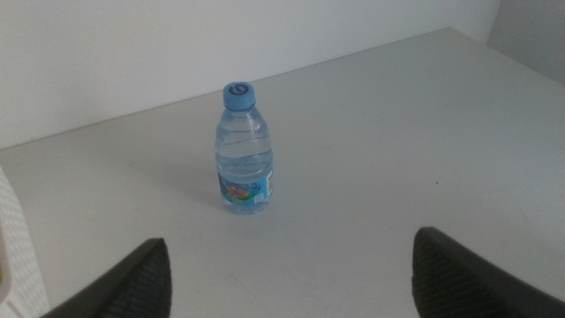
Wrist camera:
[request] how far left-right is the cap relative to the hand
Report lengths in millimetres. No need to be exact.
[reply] 46 mm to the left.
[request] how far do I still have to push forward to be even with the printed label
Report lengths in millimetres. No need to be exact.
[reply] 305 mm.
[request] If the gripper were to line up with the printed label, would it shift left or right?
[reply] Left.
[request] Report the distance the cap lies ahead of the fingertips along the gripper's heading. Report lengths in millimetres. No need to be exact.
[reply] 290 mm.
